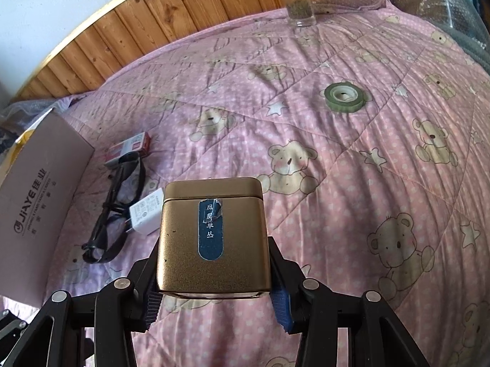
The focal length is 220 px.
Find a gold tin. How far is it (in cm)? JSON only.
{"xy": [239, 274], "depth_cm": 7.7}
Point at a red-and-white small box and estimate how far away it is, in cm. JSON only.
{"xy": [140, 141], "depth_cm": 28.8}
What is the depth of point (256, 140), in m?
0.225
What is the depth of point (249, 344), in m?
0.123
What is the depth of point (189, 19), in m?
0.469
